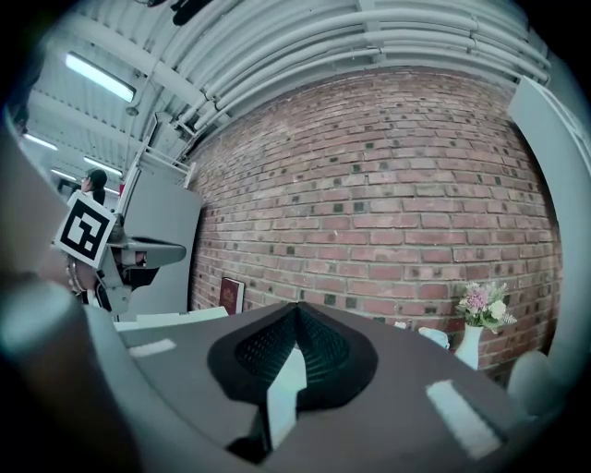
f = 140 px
[INFO] depth to the spot at pixel (367, 160): 0.50 m
[INFO] camera depth of the spot at pixel (243, 329): 0.06 m
[INFO] extra depth of the spot at pixel (205, 159) over the spot at pixel (290, 294): 0.77 m
